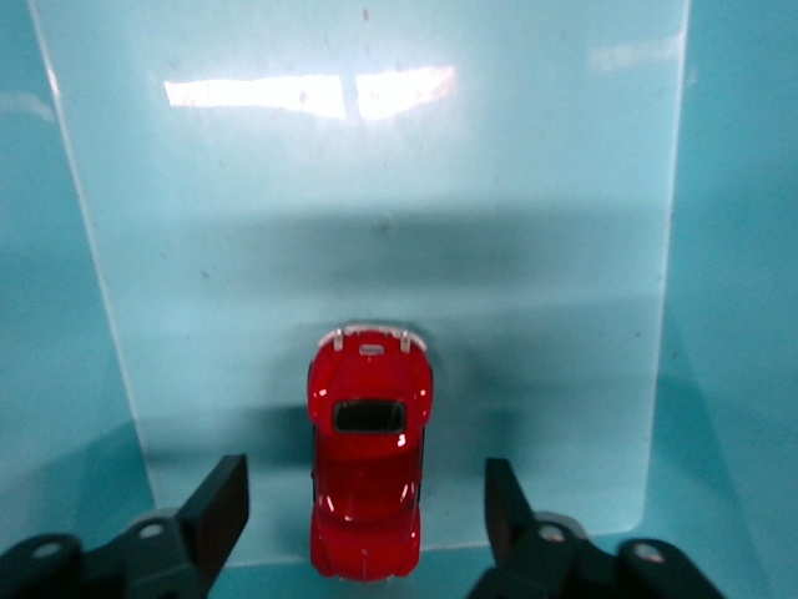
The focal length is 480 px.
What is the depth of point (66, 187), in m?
0.173
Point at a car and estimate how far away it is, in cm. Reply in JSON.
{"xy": [369, 373], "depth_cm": 16.8}
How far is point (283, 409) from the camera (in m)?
0.202
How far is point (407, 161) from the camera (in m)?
0.178
